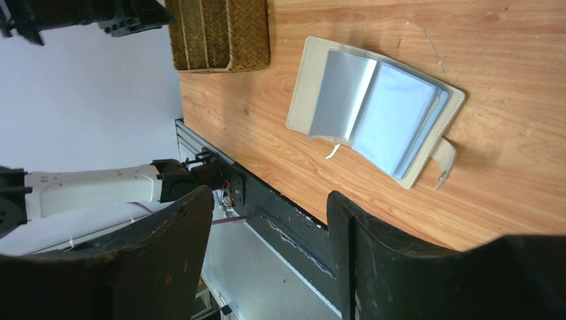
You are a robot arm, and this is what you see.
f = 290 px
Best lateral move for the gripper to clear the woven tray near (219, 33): right.
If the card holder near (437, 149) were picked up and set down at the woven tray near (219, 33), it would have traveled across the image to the left.
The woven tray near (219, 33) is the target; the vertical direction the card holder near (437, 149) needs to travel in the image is up.
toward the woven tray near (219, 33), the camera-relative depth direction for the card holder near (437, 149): farther
